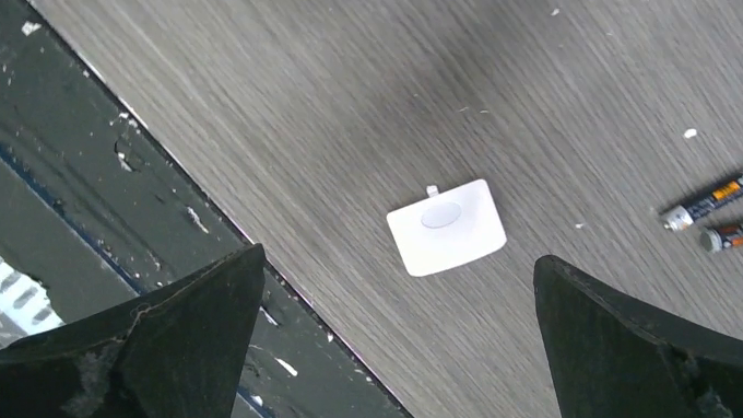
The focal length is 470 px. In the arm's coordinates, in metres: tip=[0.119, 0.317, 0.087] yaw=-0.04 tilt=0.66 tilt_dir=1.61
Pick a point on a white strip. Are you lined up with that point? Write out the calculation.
White strip: at (12, 291)
Going straight down, the gripper lands at: (408, 209)
Error right in the image ≈ -0.201 m
Error up in the image ≈ -0.046 m
Image right, in the arm's axes = (cos(yaw), sin(yaw)) = (cos(-0.04), sin(-0.04)) = (0.999, -0.040)
Image up, in the arm's axes = (-sin(yaw), cos(yaw)) = (0.040, 0.999)
Move = error right * image right + error up * image up = -0.201 * (0.999, -0.040) + (-0.046) * (0.040, 0.999) = (-0.203, -0.038) m
New position = tip + move = (0.119, 0.317) + (-0.203, -0.038) = (-0.084, 0.279) m
Length of the move = sqrt((-0.203)^2 + (-0.038)^2) = 0.207 m
Lined up (within 0.02 m)? 0.207 >= 0.02, so no
